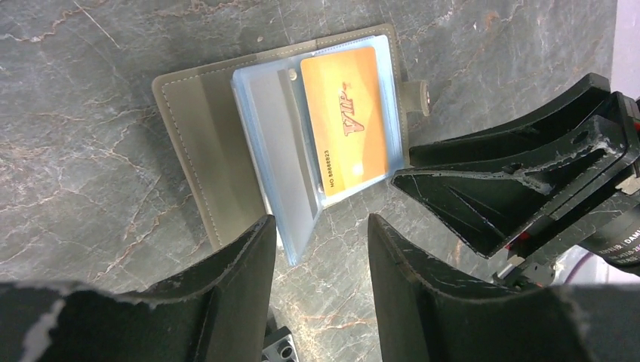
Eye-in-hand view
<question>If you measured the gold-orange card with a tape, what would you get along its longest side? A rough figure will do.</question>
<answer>I'd put the gold-orange card at 3 in.</answer>
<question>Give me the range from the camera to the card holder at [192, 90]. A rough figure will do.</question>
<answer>Roughly 6 in.</answer>
